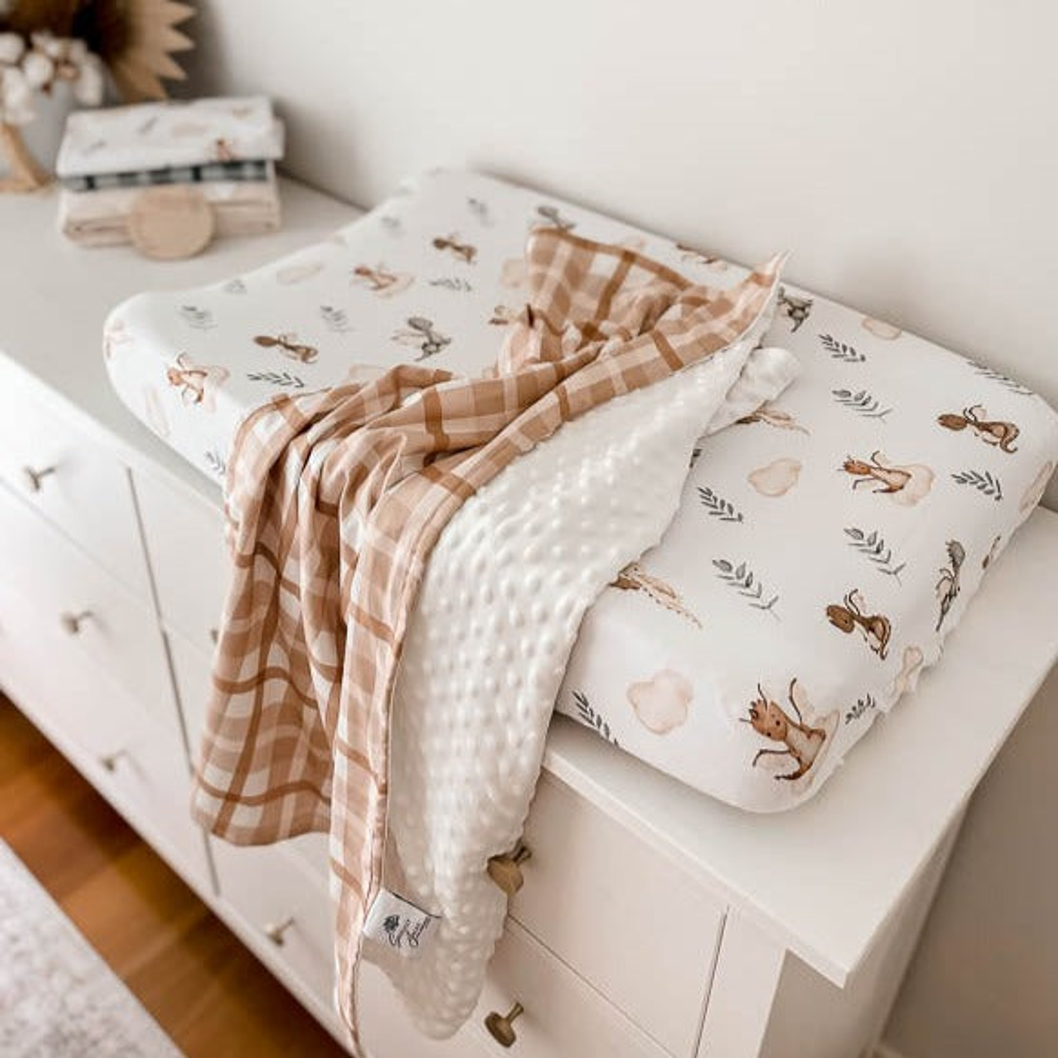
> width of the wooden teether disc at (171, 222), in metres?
0.08m
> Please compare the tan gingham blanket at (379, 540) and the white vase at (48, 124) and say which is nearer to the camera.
the tan gingham blanket
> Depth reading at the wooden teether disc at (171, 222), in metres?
1.85m
